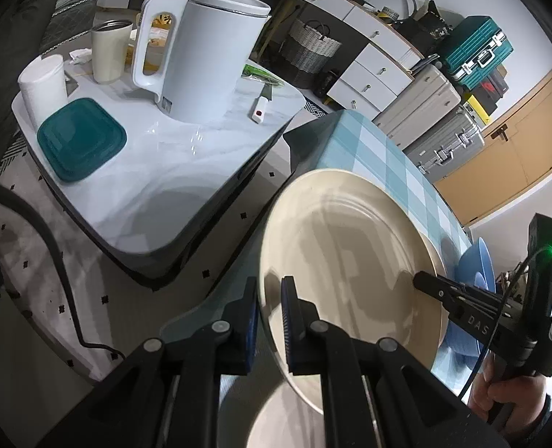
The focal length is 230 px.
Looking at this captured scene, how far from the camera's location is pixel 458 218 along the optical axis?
1.924 meters

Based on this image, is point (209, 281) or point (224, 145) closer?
point (224, 145)

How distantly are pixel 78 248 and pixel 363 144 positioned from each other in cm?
74.8

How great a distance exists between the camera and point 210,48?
0.741ft

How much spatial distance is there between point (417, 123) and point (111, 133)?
1.524 metres

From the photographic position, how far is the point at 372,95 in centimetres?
113.7

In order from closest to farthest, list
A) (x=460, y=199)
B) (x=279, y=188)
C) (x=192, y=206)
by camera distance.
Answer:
(x=192, y=206) → (x=279, y=188) → (x=460, y=199)

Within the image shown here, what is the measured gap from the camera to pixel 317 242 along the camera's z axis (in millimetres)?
165

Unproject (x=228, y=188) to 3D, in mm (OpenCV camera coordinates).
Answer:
(-85, -64, 393)

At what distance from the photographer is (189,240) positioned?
0.395m

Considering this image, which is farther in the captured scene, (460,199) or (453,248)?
(460,199)

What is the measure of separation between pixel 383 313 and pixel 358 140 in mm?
331

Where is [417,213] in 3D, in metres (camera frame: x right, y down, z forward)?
(0.294, -0.023, 0.399)

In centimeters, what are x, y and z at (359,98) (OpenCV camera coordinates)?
(53.4, -80.0, 119.5)

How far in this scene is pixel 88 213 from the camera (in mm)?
208

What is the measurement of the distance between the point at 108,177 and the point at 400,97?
1.474 m

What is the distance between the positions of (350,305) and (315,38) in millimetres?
1421

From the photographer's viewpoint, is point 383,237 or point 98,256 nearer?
point 383,237

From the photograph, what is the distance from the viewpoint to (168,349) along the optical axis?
2.52 inches

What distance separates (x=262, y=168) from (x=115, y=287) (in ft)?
2.144

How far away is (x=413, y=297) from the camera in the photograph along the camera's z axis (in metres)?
0.188

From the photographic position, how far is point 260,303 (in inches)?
3.99

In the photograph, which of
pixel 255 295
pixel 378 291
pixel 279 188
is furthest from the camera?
pixel 279 188
